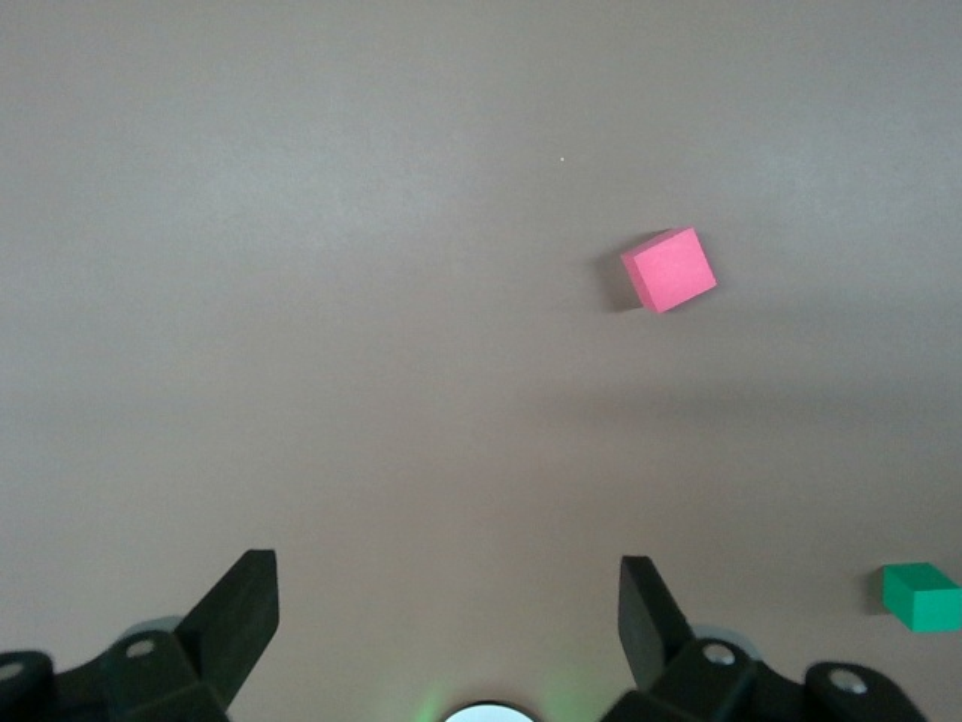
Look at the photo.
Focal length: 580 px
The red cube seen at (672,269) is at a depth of 534 millimetres.
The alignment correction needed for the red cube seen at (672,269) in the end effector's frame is 181 millimetres to the right and 119 millimetres up.
